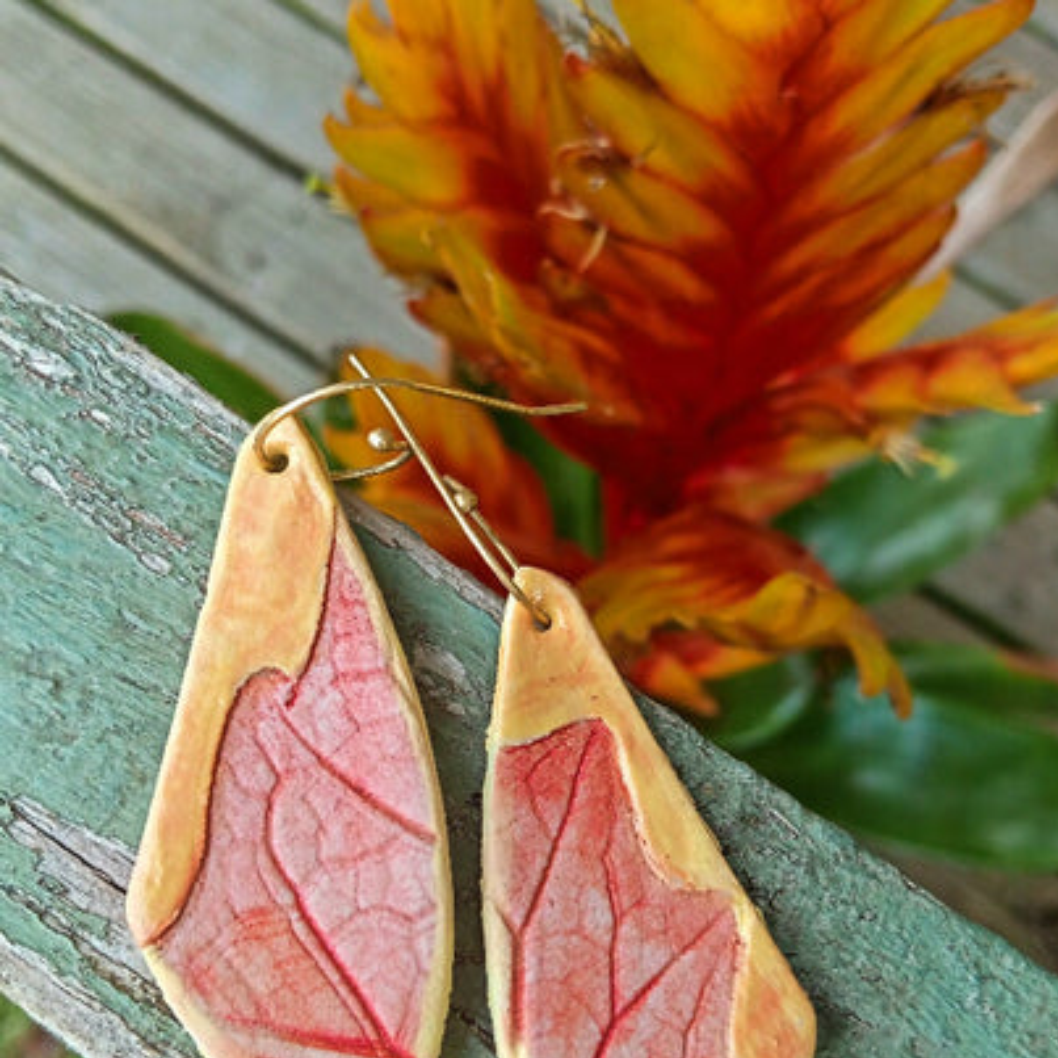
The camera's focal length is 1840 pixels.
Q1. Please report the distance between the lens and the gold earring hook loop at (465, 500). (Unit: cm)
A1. 12.9 centimeters

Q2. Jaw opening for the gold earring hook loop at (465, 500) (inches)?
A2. 0.5 inches

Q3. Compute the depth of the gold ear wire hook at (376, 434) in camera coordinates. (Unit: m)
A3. 0.127 meters

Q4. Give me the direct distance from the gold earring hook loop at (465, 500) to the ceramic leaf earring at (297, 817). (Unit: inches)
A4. 1.0 inches

